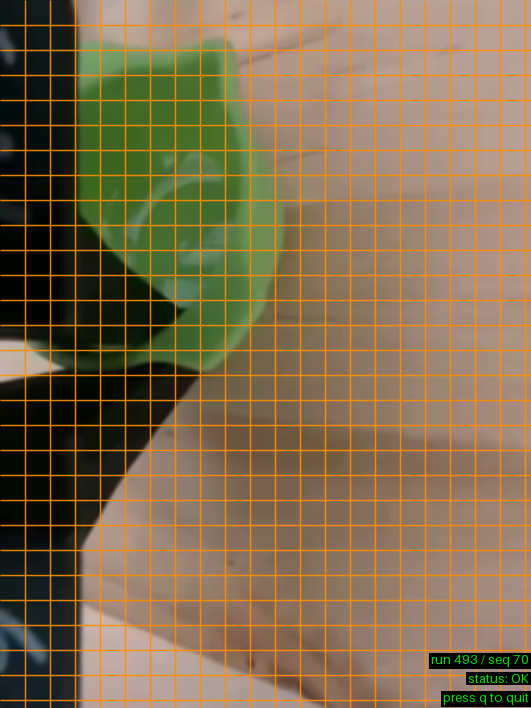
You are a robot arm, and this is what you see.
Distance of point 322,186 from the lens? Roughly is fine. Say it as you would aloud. nine centimetres
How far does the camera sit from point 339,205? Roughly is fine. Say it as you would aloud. nine centimetres
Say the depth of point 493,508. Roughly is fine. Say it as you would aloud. seven centimetres
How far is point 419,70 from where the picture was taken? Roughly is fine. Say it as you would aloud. eight centimetres
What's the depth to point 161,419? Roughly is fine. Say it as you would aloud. nine centimetres
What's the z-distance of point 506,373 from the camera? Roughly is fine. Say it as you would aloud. seven centimetres
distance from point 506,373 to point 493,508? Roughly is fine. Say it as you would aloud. two centimetres
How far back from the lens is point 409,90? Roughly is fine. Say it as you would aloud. eight centimetres
